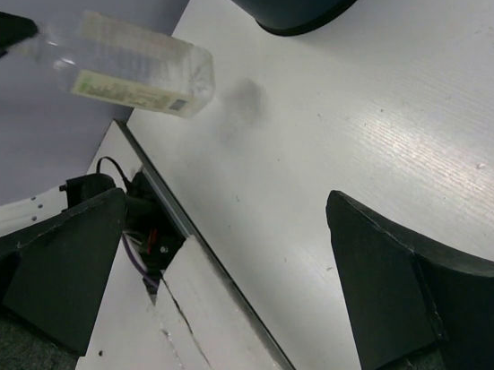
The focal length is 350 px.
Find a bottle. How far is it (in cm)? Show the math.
Position in the image: (99, 56)
Opposite edges: (30, 39), (213, 85)
Size in pixels = √((213 - 30)² + (85 - 39)²) = 189 px
Physical size ≈ 21.8 cm
Depth = focal length · physical size / size in pixels = 350 · 21.8 / 189 = 40.4 cm
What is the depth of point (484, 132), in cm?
30.2
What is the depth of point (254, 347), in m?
0.41
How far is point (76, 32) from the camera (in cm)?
37.6
